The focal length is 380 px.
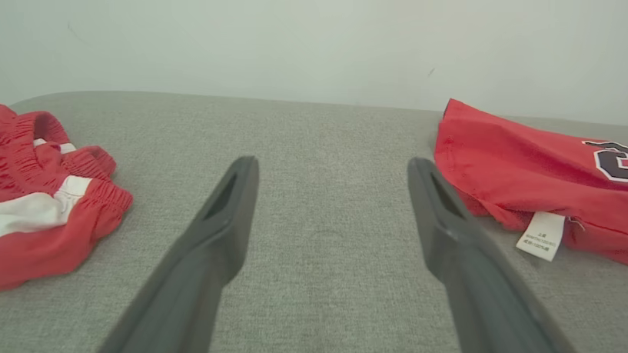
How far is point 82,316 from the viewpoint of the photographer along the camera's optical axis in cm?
20.3

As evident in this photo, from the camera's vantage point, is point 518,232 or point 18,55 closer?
point 518,232

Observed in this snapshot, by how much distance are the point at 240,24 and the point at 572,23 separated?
562 mm

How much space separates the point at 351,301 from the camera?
22.2 cm

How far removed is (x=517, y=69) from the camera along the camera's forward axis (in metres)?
0.64

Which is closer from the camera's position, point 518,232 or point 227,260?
point 227,260

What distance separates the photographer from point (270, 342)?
0.20m

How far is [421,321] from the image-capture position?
215 millimetres

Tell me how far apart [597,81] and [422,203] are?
780 mm

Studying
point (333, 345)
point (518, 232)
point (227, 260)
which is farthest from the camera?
point (518, 232)

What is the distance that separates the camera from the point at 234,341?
200 mm

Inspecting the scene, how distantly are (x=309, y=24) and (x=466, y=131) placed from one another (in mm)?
344

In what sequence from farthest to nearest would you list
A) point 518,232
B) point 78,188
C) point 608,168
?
point 608,168 → point 518,232 → point 78,188

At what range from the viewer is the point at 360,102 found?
0.66m

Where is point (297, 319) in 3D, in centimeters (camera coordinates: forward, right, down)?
(21.1, -0.9, 8.0)

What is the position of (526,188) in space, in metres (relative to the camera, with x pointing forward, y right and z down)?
(0.277, 0.162, 0.009)

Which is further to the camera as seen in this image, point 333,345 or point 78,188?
point 78,188

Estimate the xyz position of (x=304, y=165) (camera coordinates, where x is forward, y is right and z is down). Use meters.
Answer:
(0.327, -0.009, -0.010)

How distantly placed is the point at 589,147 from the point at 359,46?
14.84 inches

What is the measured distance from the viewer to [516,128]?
0.34 meters

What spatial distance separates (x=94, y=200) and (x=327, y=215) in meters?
0.16

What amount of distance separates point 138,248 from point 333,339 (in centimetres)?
13.6

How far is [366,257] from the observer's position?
24.8cm
